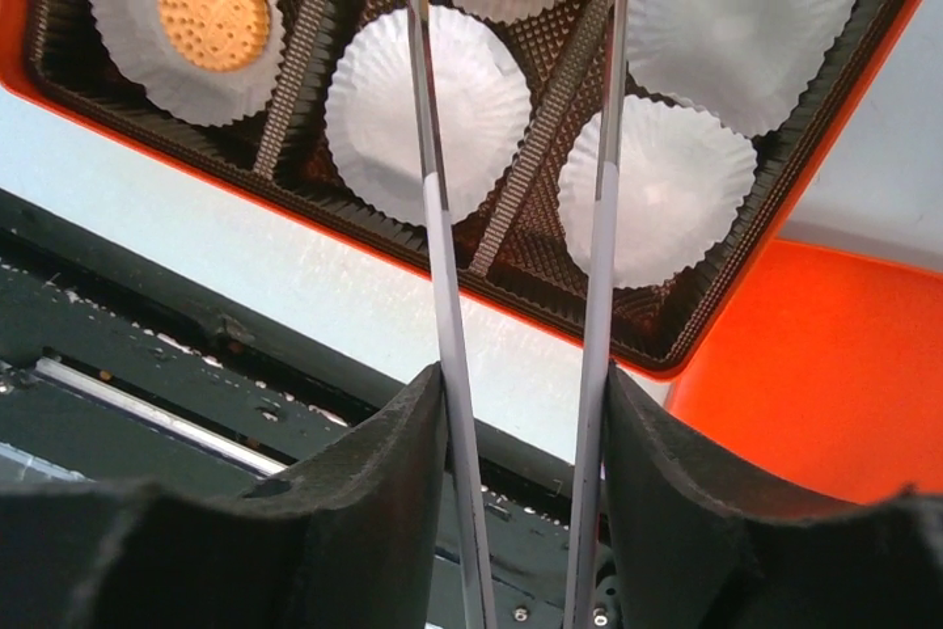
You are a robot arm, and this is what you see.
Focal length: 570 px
Horizontal alignment with the orange cookie requires moving which way, left or right?
Answer: left
What's the range from the camera to the orange cookie? Measure in millimetres. Just the number.
Answer: 253
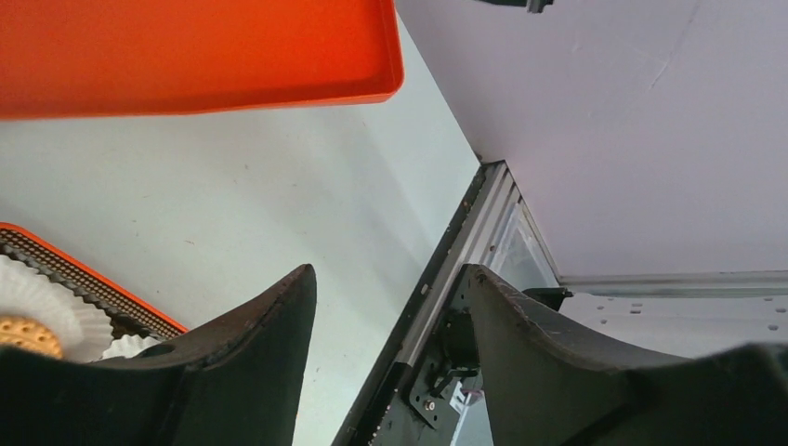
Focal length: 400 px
Horizontal alignment with the tray near (77, 34) requires moving which way, left or right?
Answer: left
What's the range from the camera to the tray near (77, 34)? Measure in millimetres. Just the number.
Answer: 227
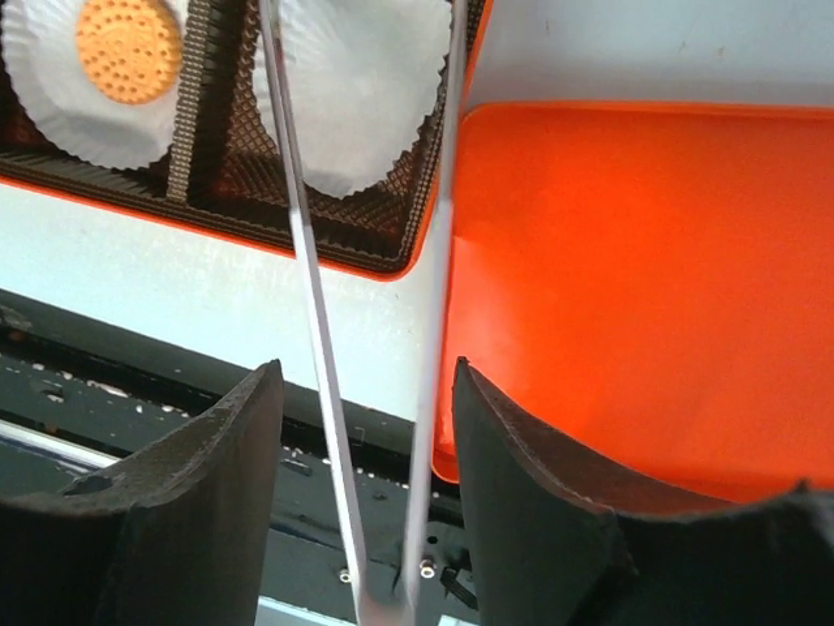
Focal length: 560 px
Horizontal alignment with the orange cookie near (128, 33) requires moving which way, left or right?
Answer: left
What's the range from the camera to the orange cookie near (128, 33)? Measure in millimetres. Just the number.
Answer: 248
